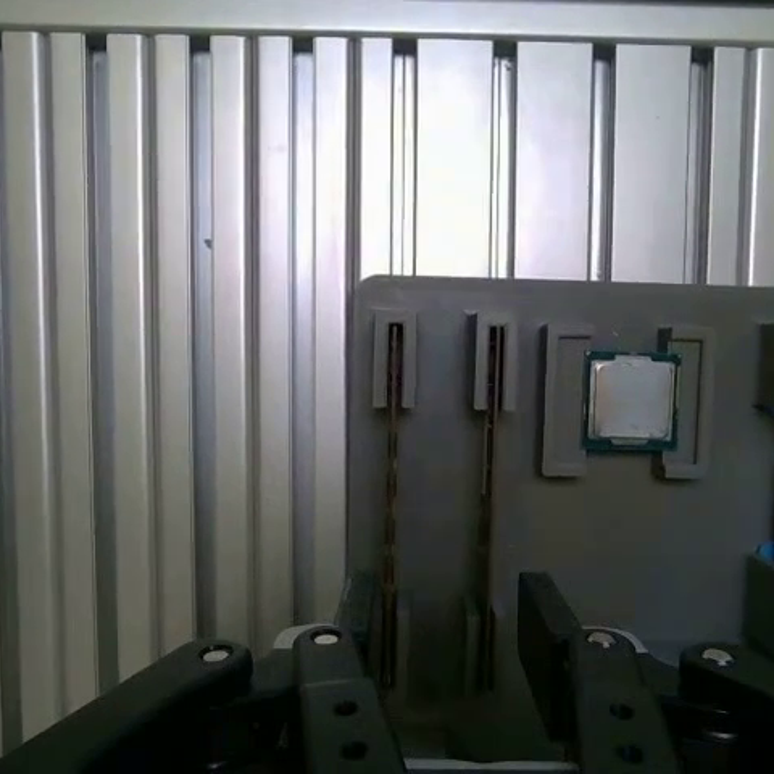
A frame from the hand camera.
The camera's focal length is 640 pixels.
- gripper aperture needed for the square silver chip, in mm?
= 33
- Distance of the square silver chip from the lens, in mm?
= 239
